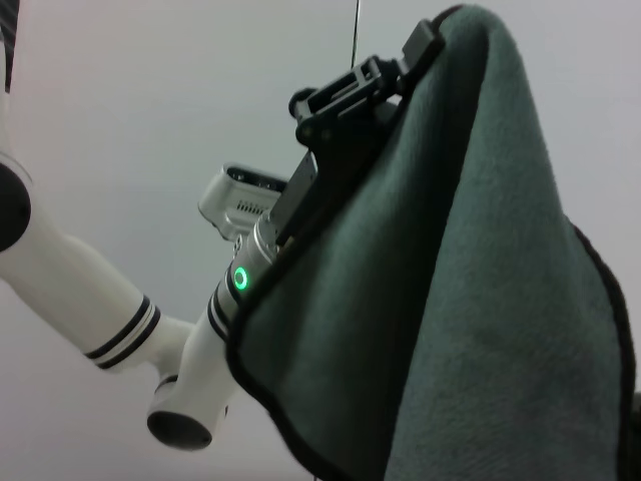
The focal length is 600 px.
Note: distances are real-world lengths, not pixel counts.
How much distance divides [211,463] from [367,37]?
58.4 cm

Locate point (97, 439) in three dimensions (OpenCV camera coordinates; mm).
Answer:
(-287, 246, 764)

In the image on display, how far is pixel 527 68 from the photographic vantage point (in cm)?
80.9

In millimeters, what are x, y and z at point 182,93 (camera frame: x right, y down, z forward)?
(-184, -189, 777)

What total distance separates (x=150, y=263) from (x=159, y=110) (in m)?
0.194

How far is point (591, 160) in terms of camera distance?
820 millimetres

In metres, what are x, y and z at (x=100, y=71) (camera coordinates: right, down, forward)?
(-0.285, -0.214, 0.770)

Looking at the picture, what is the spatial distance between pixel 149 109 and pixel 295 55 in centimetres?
19.9

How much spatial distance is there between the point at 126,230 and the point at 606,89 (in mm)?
657

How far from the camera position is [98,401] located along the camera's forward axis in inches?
30.08

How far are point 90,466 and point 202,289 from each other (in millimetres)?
258

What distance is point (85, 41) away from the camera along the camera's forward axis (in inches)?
30.25

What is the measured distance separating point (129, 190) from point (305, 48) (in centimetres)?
29.0

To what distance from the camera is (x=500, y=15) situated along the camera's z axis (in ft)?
2.659

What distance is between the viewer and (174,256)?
0.775 m

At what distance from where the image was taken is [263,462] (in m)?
0.787

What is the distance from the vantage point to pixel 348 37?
0.793 meters

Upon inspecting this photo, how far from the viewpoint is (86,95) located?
76.8 centimetres
